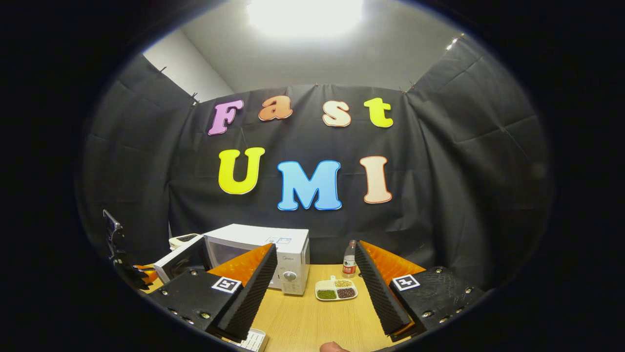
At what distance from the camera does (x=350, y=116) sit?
87.0 cm

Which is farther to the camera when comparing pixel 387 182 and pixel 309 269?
pixel 387 182

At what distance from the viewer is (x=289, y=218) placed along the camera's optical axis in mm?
771

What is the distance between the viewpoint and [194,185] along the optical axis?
0.81m

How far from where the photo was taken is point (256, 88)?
2102mm

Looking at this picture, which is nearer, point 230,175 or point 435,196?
point 435,196

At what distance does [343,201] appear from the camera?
0.77 metres

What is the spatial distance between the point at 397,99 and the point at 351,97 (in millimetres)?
346

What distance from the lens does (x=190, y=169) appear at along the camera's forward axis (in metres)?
0.83

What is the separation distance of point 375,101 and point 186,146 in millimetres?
1397

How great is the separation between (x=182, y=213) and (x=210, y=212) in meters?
0.28

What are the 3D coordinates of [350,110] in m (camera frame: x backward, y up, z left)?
(-0.880, 0.488, -0.229)

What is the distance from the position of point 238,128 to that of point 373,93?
973 millimetres

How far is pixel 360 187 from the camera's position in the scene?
0.78 metres

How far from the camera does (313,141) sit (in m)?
0.84

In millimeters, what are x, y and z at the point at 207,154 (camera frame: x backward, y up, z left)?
(-851, 188, 694)

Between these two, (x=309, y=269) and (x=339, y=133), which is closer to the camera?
(x=309, y=269)
